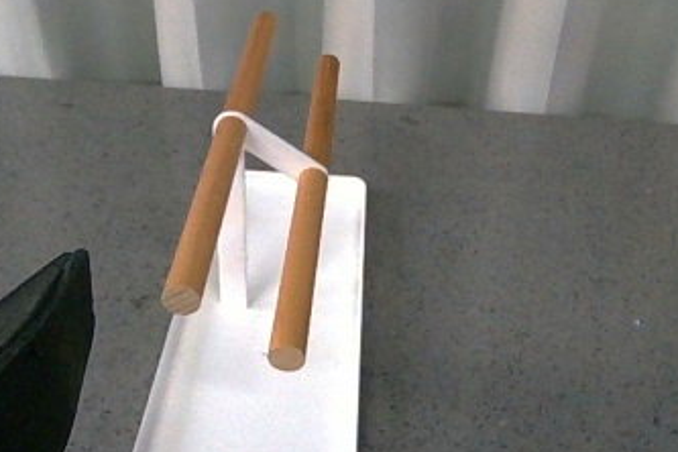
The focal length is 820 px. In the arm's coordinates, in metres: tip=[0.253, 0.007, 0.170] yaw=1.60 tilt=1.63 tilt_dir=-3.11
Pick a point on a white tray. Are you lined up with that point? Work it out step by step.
White tray: at (233, 428)
Going straight down, the gripper lands: below the picture
Gap right in the picture ≈ -0.057 m
Gap up in the picture ≈ 0.210 m
Picture right, in the arm's axes = (cos(yaw), sin(yaw)) = (cos(1.60), sin(1.60)) = (-0.029, 1.000)
Picture up, in the arm's axes = (-sin(yaw), cos(yaw)) = (-1.000, -0.029)
Move = gap right · picture right + gap up · picture up = -0.057 · (-0.029, 1.000) + 0.210 · (-1.000, -0.029) = (-0.208, -0.063) m
Goal = tip + move = (0.253, 0.007) + (-0.208, -0.063) = (0.045, -0.056) m
Distance to move = √((-0.208)² + (-0.063)²) = 0.217 m
Lined up (within 0.02 m)? 0.217 ≥ 0.02, so no
